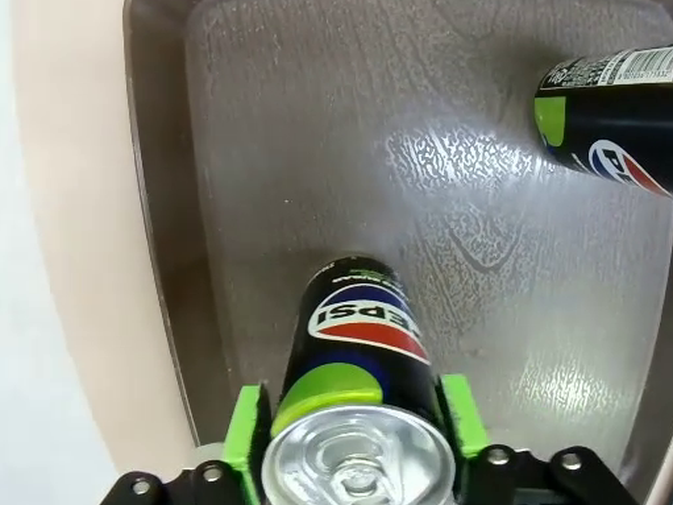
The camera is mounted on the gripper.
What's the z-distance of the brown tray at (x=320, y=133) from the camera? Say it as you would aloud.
eight inches
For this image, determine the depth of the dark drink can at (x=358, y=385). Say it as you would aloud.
four inches
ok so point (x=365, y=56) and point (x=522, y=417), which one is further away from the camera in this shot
point (x=522, y=417)
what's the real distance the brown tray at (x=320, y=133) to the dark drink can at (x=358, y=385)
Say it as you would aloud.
five inches
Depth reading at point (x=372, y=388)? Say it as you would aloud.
four inches
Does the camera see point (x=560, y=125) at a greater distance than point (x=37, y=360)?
no
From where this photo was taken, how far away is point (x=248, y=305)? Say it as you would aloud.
nine inches
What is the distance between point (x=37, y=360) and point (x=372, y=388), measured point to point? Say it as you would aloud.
nine inches
